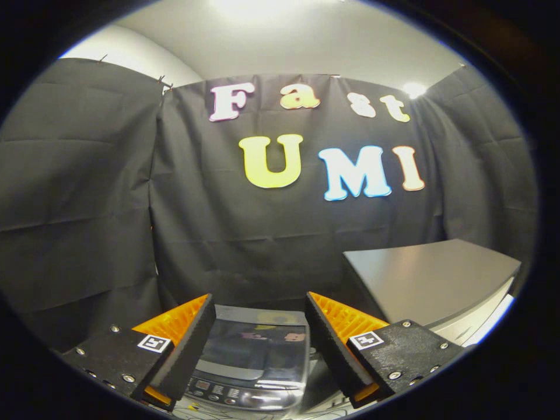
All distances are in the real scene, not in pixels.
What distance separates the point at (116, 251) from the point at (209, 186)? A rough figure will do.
56 centimeters
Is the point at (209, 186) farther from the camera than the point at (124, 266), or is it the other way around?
The point at (209, 186)
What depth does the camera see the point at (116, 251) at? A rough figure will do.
56 centimeters
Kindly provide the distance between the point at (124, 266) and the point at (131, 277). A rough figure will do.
7 centimeters
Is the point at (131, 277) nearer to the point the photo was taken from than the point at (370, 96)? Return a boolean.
True
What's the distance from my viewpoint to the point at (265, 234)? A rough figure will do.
91 centimeters
